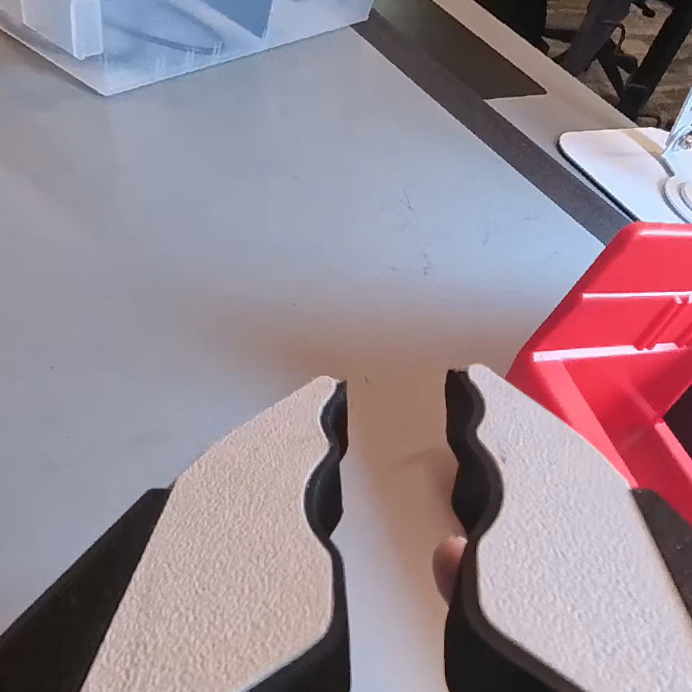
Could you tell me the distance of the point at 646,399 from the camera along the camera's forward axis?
0.824 feet

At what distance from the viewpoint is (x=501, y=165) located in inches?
16.83

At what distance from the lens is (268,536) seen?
0.08m

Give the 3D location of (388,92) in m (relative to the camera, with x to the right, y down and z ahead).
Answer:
(0.035, -0.175, 0.458)

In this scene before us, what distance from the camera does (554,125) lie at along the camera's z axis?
0.50m

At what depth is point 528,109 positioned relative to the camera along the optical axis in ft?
1.66

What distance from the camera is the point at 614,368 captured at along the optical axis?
0.23 meters

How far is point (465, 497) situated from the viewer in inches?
4.03

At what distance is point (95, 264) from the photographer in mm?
271

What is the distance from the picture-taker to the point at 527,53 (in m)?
0.60
